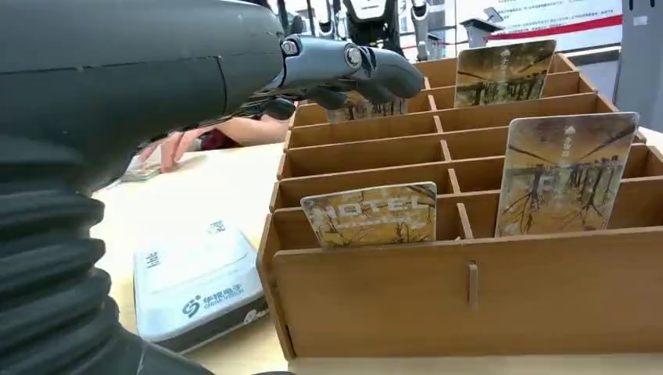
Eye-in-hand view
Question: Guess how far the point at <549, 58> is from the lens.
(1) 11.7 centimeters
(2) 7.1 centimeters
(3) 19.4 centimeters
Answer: 3

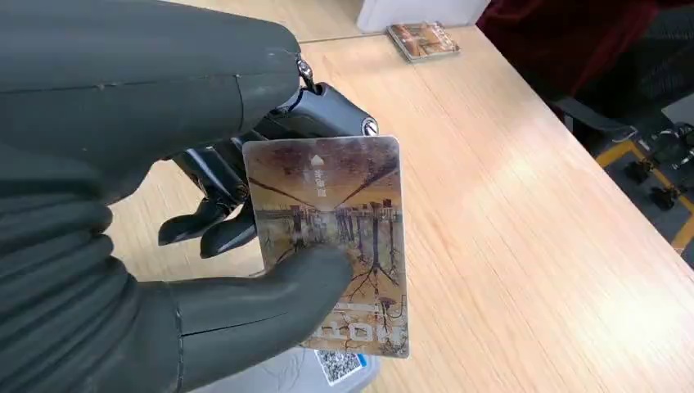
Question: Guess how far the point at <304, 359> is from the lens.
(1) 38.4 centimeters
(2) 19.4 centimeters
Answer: 2

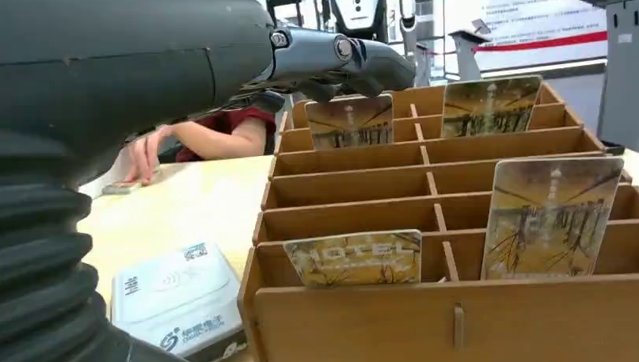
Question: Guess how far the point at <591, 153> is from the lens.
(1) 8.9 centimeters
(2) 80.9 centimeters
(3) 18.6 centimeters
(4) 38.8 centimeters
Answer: 3

